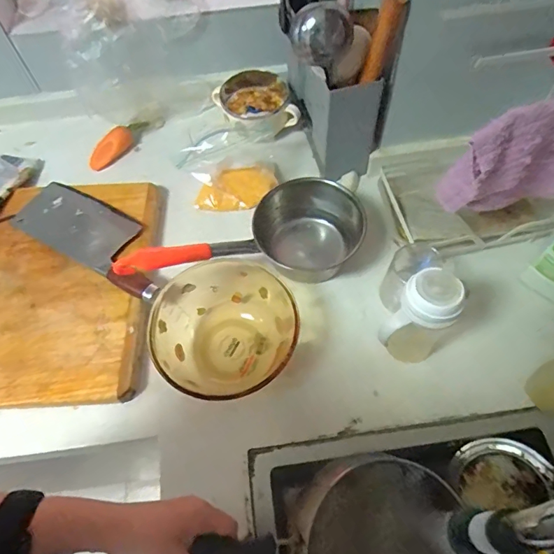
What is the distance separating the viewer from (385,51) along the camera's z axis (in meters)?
0.554

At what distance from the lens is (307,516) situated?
16.66 inches

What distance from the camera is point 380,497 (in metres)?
0.510

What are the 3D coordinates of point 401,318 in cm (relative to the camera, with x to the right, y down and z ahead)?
(13.5, 4.5, 47.4)

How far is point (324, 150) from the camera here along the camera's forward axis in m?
0.686

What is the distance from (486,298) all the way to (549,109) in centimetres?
26.8

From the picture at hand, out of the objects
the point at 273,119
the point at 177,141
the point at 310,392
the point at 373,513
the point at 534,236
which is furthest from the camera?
the point at 177,141

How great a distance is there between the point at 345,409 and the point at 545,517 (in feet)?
1.001

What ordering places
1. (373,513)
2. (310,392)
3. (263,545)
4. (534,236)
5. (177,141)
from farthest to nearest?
(177,141) > (534,236) > (310,392) > (373,513) > (263,545)

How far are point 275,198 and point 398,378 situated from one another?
304 mm

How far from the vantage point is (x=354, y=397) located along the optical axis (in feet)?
1.846

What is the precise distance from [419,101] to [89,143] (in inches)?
22.29

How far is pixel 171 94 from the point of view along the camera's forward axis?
78.8cm

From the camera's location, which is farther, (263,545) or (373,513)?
(373,513)

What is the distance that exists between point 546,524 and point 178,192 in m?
0.621

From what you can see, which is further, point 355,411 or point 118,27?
point 118,27

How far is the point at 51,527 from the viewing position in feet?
1.112

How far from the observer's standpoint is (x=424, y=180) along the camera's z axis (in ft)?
2.244

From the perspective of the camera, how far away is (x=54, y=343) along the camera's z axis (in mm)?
582

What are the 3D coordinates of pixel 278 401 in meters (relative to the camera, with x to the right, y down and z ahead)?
(0.001, 0.159, 0.561)

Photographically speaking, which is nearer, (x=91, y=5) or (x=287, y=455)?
(x=287, y=455)

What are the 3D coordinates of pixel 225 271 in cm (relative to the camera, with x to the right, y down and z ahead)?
(-7.1, -0.7, 60.8)

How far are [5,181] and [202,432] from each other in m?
0.525
